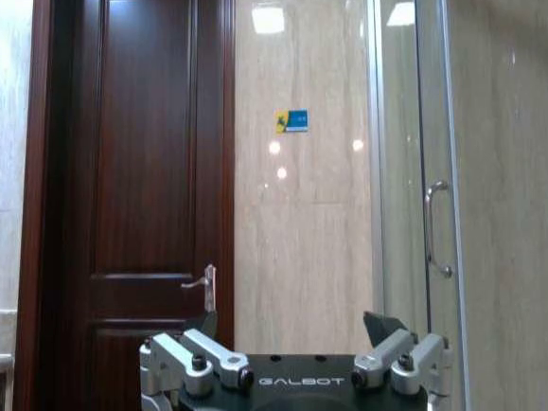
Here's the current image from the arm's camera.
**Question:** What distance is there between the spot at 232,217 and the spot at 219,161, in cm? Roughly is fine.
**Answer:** 17 cm.

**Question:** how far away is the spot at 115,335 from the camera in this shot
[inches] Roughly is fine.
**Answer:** 49 in.

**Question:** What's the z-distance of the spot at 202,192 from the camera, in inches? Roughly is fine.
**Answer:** 51 in.

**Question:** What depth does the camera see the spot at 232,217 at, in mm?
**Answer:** 1147 mm.

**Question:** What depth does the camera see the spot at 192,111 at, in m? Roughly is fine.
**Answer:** 1.33 m.

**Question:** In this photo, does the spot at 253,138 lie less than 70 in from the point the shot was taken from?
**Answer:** Yes.

